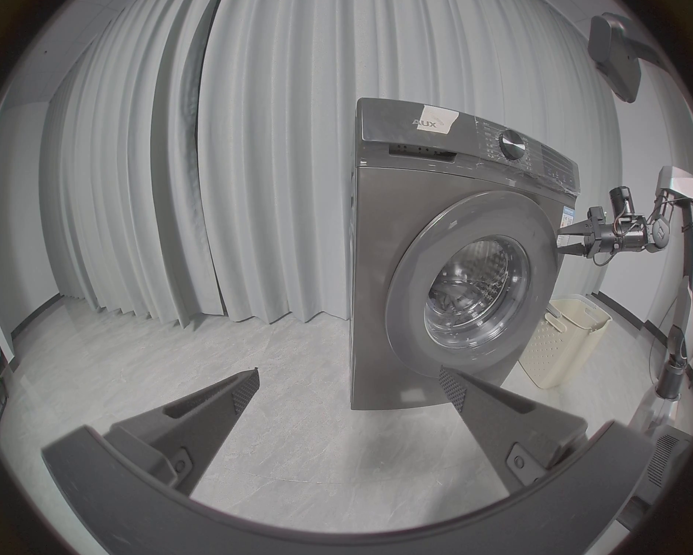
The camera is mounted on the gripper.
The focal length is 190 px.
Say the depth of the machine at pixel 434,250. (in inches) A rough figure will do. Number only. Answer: 13
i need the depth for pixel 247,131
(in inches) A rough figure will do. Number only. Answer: 25
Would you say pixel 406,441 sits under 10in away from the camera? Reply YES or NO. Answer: NO
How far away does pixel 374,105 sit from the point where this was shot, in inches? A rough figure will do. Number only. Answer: 10
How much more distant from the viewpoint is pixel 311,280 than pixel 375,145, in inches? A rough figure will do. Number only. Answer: 28
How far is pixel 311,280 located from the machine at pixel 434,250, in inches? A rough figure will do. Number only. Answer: 29
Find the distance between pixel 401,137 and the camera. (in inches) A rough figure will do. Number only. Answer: 10
